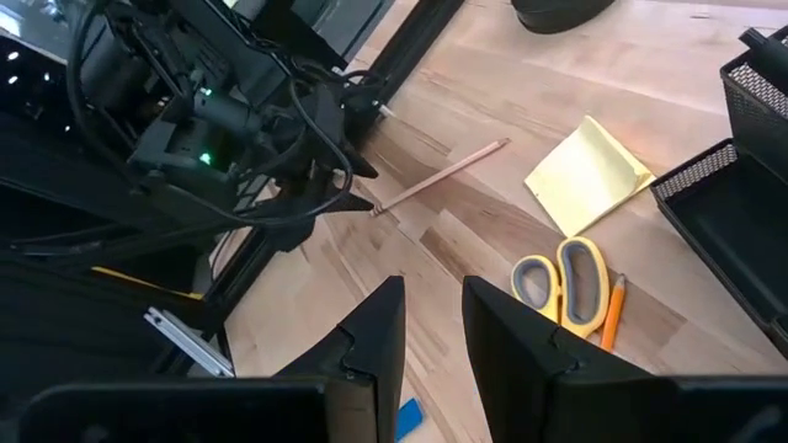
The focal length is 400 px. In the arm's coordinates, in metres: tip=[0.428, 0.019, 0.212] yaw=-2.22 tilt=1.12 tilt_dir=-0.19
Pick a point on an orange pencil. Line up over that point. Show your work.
Orange pencil: pixel (612, 307)
Going straight down, the gripper lands at: (657, 394)
Offset right in the picture ≈ -0.009 m
Offset up in the picture ≈ 0.056 m
Picture right, in the arm's axes = (cos(yaw), sin(yaw)) = (cos(-2.22), sin(-2.22)) = (-0.605, -0.797)
Picture up, in the arm's axes = (-sin(yaw), cos(yaw)) = (0.797, -0.605)
Move = offset right × picture right + offset up × picture up = -0.009 × (-0.605, -0.797) + 0.056 × (0.797, -0.605) = (0.050, -0.027) m
Goal = tip + move = (0.428, 0.019) + (0.050, -0.027) = (0.478, -0.008) m
Distance to move = √(0.050² + (-0.027)²) = 0.057 m
Lined up before moving (within 0.02 m)? 0.057 ≥ 0.02, so no
